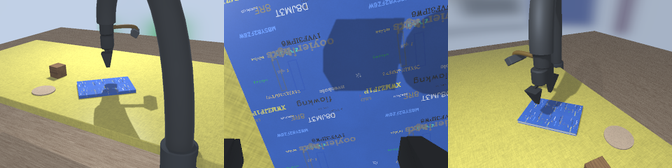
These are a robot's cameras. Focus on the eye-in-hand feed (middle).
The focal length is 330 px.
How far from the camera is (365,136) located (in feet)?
0.756

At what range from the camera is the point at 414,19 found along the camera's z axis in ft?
0.621

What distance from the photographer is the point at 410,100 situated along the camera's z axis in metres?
0.217

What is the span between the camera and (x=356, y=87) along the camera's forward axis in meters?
0.210

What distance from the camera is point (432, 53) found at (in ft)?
0.658

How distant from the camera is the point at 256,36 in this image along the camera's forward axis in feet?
0.619

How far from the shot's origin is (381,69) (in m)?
0.204

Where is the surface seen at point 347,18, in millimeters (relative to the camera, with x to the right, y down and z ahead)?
(6, -37, 187)

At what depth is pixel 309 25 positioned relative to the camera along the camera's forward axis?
0.615 feet

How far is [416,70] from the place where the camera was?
0.206 meters
